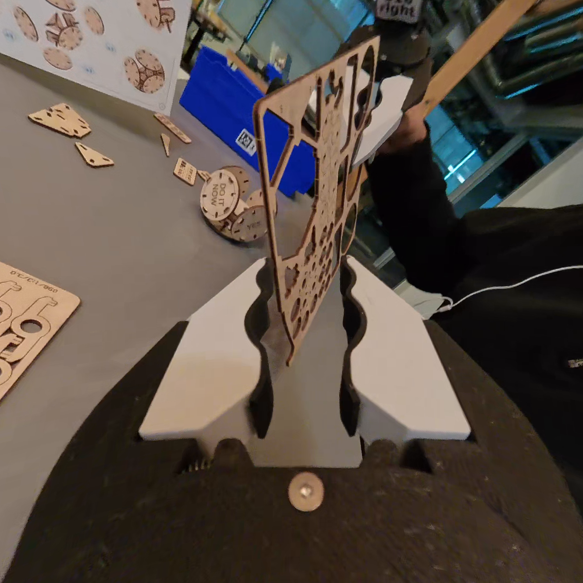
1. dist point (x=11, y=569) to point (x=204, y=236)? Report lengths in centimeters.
28.9 centimeters
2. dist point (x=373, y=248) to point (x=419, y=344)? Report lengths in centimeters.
478.4 centimeters
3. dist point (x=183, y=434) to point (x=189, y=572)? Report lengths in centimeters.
2.5 centimeters
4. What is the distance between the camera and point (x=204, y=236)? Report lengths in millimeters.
315 millimeters
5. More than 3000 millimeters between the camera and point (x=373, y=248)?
Yes
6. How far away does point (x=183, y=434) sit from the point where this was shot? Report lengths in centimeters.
6.5 centimeters
